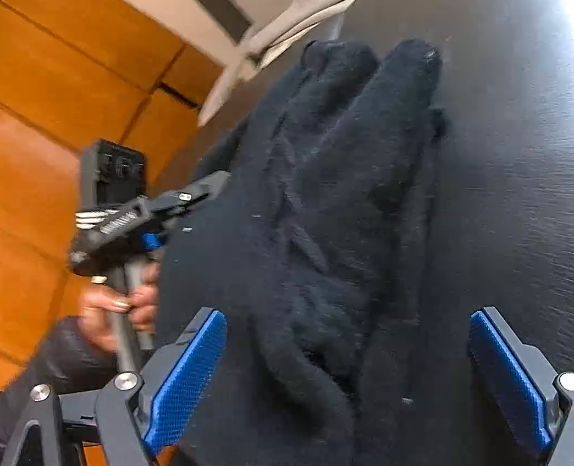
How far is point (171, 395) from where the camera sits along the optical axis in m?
0.08

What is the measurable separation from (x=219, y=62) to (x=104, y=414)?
1794 millimetres

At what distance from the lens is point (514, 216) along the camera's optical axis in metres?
0.11

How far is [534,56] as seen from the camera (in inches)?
4.64

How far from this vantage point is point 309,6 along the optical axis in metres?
0.68

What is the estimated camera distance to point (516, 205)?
10.7cm

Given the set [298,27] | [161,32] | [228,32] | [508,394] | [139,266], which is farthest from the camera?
[161,32]

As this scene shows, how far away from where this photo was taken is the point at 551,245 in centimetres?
9.2

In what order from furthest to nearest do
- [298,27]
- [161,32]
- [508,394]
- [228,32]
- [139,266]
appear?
[161,32] > [228,32] > [298,27] > [139,266] > [508,394]

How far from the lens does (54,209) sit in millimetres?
1022

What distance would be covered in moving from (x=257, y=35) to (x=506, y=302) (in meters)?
0.99

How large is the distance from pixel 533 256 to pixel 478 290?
25 mm

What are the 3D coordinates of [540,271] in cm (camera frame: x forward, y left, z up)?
(9.2, -8.7, -1.5)

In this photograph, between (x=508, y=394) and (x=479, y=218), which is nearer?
(x=508, y=394)

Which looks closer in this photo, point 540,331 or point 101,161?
point 540,331

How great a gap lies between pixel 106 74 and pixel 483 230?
1.54 meters

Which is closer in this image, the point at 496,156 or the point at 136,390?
the point at 136,390

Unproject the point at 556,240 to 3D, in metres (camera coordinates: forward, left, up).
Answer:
(0.090, -0.093, -0.004)

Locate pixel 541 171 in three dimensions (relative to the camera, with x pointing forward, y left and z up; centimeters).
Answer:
(10.1, -9.7, 2.3)

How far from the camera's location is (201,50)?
1511 millimetres

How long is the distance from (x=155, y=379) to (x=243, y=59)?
107.6 centimetres

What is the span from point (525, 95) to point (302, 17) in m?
0.76

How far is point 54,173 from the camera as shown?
103.2cm
